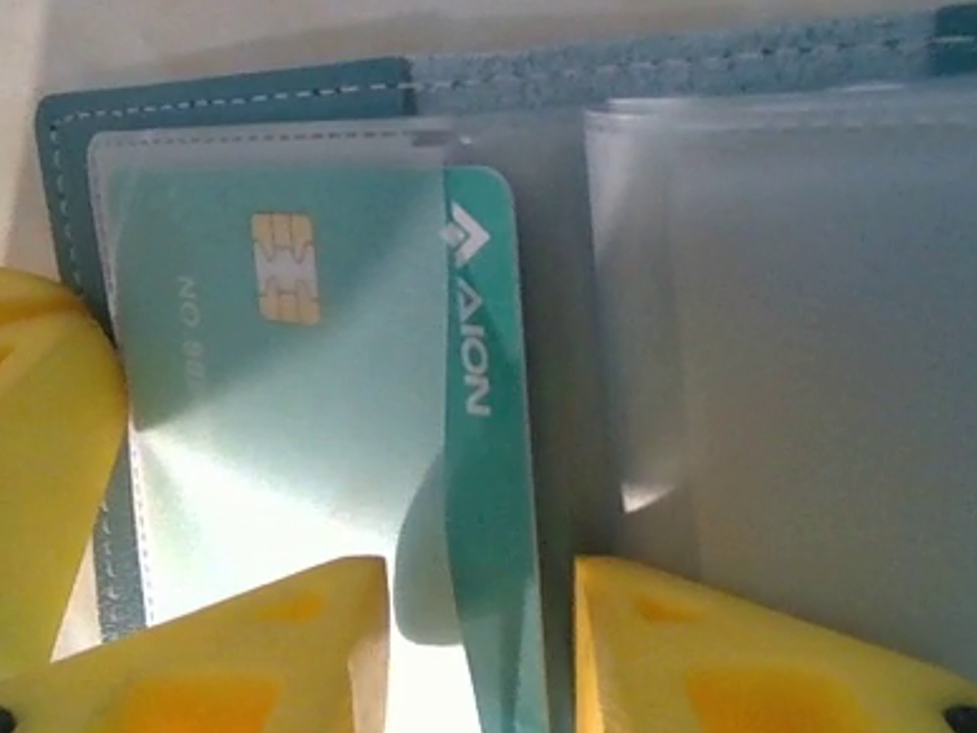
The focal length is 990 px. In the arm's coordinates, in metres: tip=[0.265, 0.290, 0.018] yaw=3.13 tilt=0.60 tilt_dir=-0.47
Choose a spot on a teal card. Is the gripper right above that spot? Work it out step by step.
Teal card: at (316, 298)
Where the gripper would land: (487, 602)
Error right in the picture: about -0.021 m
Error up in the picture: about 0.027 m
Picture right, in the arm's axes = (cos(yaw), sin(yaw)) = (cos(3.13), sin(3.13)) = (-1.000, 0.012)
Picture up, in the arm's axes = (-sin(yaw), cos(yaw)) = (-0.012, -1.000)
Move = error right * picture right + error up * picture up = -0.021 * (-1.000, 0.012) + 0.027 * (-0.012, -1.000) = (0.021, -0.027) m
Target = tip + move = (0.265, 0.290) + (0.021, -0.027) = (0.286, 0.263) m
Distance to move = sqrt(0.021^2 + (-0.027)^2) = 0.034 m
Lined up (within 0.02 m)? 0.034 >= 0.02, so no
